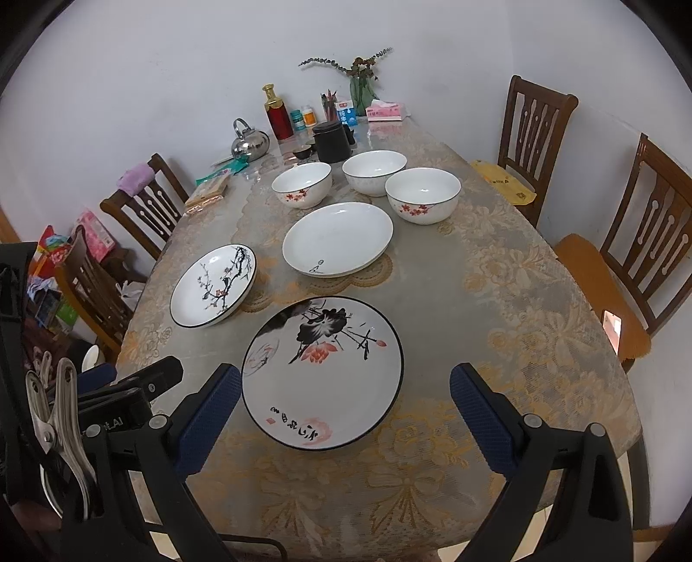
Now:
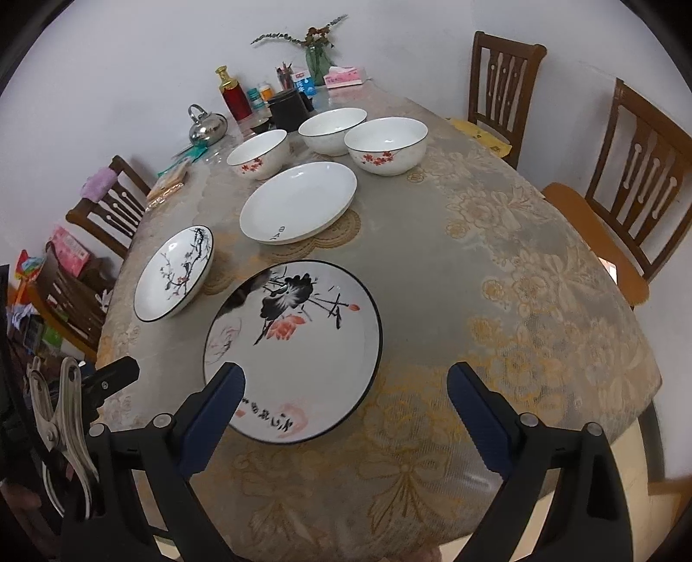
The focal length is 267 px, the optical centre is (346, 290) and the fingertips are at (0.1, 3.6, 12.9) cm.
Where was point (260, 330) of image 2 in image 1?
[295, 352]
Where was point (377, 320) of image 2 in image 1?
[401, 358]
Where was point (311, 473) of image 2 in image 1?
[325, 478]
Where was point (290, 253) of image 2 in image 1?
[327, 286]
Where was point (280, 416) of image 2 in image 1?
[307, 428]
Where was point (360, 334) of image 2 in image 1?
[384, 367]
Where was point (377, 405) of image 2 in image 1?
[390, 427]
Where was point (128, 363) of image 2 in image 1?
[173, 364]
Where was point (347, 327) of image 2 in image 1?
[373, 360]
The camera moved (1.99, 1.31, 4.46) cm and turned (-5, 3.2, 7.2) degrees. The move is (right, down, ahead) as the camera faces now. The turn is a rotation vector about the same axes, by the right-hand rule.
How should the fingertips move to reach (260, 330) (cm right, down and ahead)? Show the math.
In image 1: (295, 352)
Lens distortion: too large to triangulate
Depth ≈ 26.8 cm
Right of the camera ≈ -9.1 cm
Down from the camera ≈ 4.3 cm
From the fingertips = (right, down, depth) - fingertips = (-9.1, 4.3, 26.8) - (0.1, 3.6, 12.9) = (-9.2, 0.7, 13.9) cm
Between the fingers? no
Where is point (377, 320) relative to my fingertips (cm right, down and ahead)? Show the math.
In image 1: (401, 358)
Lens distortion: too large to triangulate
Depth ≈ 21.5 cm
Right of the camera = (x - centre x) * depth / focal length = (377 - 346) * 21.5 / 267 = 2.5 cm
Down from the camera = (y - centre y) * depth / focal length = (320 - 290) * 21.5 / 267 = 2.4 cm
From the fingertips = (right, down, depth) - fingertips = (2.5, 2.4, 21.5) - (0.1, 3.6, 12.9) = (2.4, -1.2, 8.6) cm
Between the fingers? no
